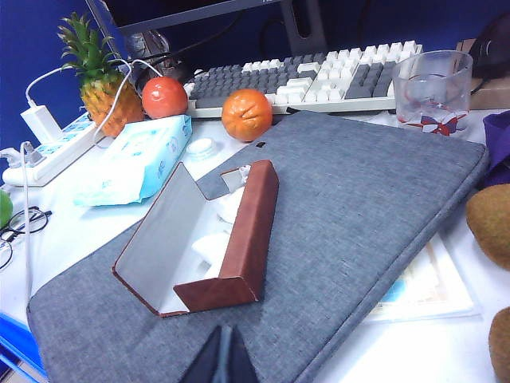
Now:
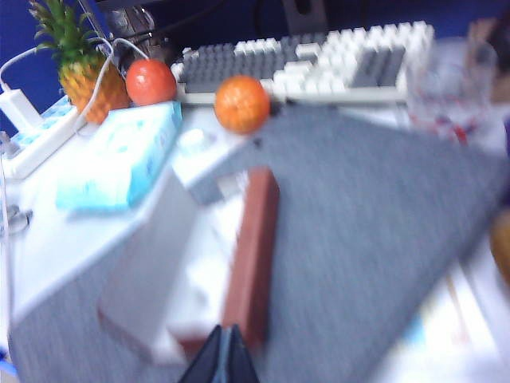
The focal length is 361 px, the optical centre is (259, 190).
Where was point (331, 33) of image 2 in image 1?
[330, 53]
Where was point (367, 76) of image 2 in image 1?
[362, 88]
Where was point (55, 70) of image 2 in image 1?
[77, 88]
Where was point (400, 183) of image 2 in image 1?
[387, 170]
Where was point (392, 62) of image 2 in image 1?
[385, 76]
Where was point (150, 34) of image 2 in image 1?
[165, 57]
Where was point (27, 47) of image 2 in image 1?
[53, 67]
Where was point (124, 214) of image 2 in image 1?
[137, 210]
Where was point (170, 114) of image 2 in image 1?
[181, 125]
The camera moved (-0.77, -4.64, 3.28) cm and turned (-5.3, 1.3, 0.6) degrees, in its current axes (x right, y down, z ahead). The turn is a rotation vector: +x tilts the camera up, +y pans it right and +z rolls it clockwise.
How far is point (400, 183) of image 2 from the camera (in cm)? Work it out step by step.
In image 1: (387, 170)
Lens distortion: small
Corrected for the turn = (387, 170) rotated by (5.3, -1.3, -0.6) degrees = (379, 135)
Disparity in y = 135 - 183 = -48 px
Pixels from centre = 135 - 190 = -55 px
Depth = (focal length × move down - pixels from centre × move ahead) / disparity = (361 × (-4.64) - (-55) × 3.28) / (-48) = (-1675.04 - (-180.4)) / (-48) = -1494.64 / (-48) = 31.1 cm
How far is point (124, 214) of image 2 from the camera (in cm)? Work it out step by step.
In image 1: (137, 210)
Lens distortion: small
Corrected for the turn = (137, 210) rotated by (5.3, -1.3, -0.6) degrees = (128, 178)
Disparity in y = 178 - 214 = -36 px
Pixels from centre = 178 - 190 = -12 px
Depth = (focal length × move down - pixels from centre × move ahead) / disparity = (361 × (-4.64) - (-12) × 3.28) / (-36) = (-1675.04 - (-39.36)) / (-36) = -1635.68 / (-36) = 45.4 cm
